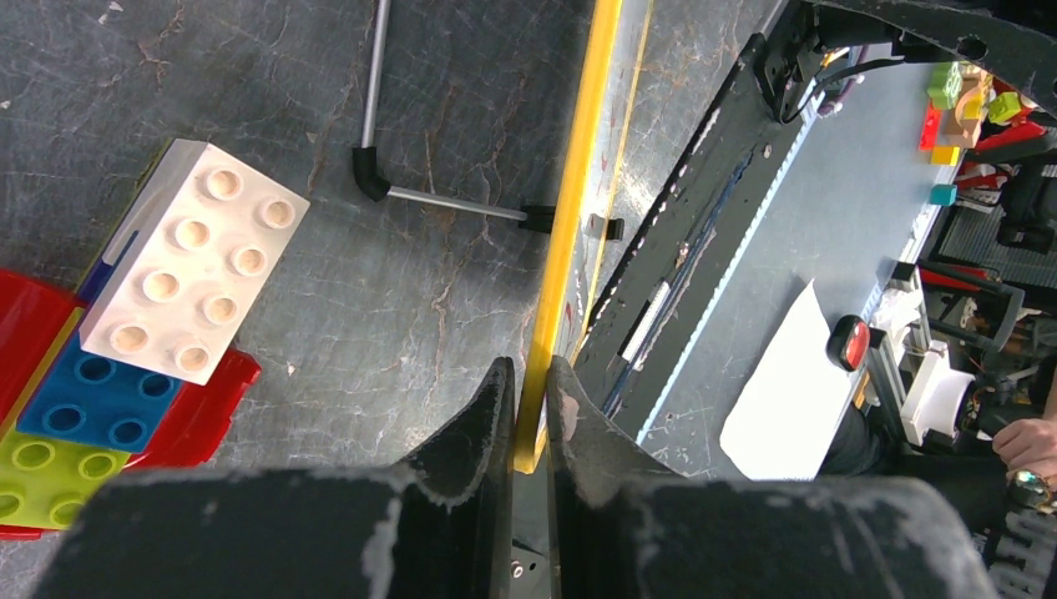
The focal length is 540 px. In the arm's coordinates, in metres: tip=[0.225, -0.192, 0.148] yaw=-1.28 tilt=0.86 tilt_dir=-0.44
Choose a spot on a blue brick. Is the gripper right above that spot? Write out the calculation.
Blue brick: pixel (89, 398)
Spot straight below the gripper: (347, 274)
Gap right in the image ≈ -0.099 m
Gap up in the image ≈ -0.010 m
Image right, in the arm's axes = (cos(yaw), sin(yaw)) = (cos(-1.28), sin(-1.28)) = (0.287, -0.958)
Image up, in the arm's axes = (-sin(yaw), cos(yaw)) = (0.958, 0.287)
Move = gap right × image right + gap up × image up = -0.099 × (0.287, -0.958) + (-0.010) × (0.958, 0.287) = (-0.038, 0.092) m
New position = tip + move = (0.225, -0.192) + (-0.038, 0.092) = (0.187, -0.100) m
Length of the move = √((-0.038)² + 0.092²) = 0.100 m
Lined up (within 0.02 m)? 0.100 ≥ 0.02, so no
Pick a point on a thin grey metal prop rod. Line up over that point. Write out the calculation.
Thin grey metal prop rod: pixel (372, 110)
Spot straight below the gripper: (347, 274)
Gap right in the image ≈ 0.017 m
Gap up in the image ≈ 0.075 m
Image right, in the arm's axes = (cos(yaw), sin(yaw)) = (cos(-1.28), sin(-1.28)) = (0.287, -0.958)
Image up, in the arm's axes = (-sin(yaw), cos(yaw)) = (0.958, 0.287)
Move = gap right × image right + gap up × image up = 0.017 × (0.287, -0.958) + 0.075 × (0.958, 0.287) = (0.077, 0.005) m
New position = tip + move = (0.225, -0.192) + (0.077, 0.005) = (0.302, -0.187) m
Length of the move = √(0.077² + 0.005²) = 0.077 m
Already lined up (within 0.02 m)? 0.077 ≥ 0.02, so no
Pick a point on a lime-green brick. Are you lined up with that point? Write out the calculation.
Lime-green brick: pixel (31, 474)
Spot straight below the gripper: (347, 274)
Gap right in the image ≈ -0.116 m
Gap up in the image ≈ -0.033 m
Image right, in the arm's axes = (cos(yaw), sin(yaw)) = (cos(-1.28), sin(-1.28)) = (0.287, -0.958)
Image up, in the arm's axes = (-sin(yaw), cos(yaw)) = (0.958, 0.287)
Move = gap right × image right + gap up × image up = -0.116 × (0.287, -0.958) + (-0.033) × (0.958, 0.287) = (-0.065, 0.102) m
New position = tip + move = (0.225, -0.192) + (-0.065, 0.102) = (0.160, -0.090) m
Length of the move = √((-0.065)² + 0.102²) = 0.121 m
Lined up (within 0.02 m)? 0.121 ≥ 0.02, so no
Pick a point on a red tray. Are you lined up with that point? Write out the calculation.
Red tray: pixel (206, 406)
Spot straight below the gripper: (347, 274)
Gap right in the image ≈ -0.069 m
Gap up in the image ≈ -0.036 m
Image right, in the arm's axes = (cos(yaw), sin(yaw)) = (cos(-1.28), sin(-1.28)) = (0.287, -0.958)
Image up, in the arm's axes = (-sin(yaw), cos(yaw)) = (0.958, 0.287)
Move = gap right × image right + gap up × image up = -0.069 × (0.287, -0.958) + (-0.036) × (0.958, 0.287) = (-0.054, 0.056) m
New position = tip + move = (0.225, -0.192) + (-0.054, 0.056) = (0.171, -0.136) m
Length of the move = √((-0.054)² + 0.056²) = 0.078 m
Lined up (within 0.02 m)? 0.078 ≥ 0.02, so no
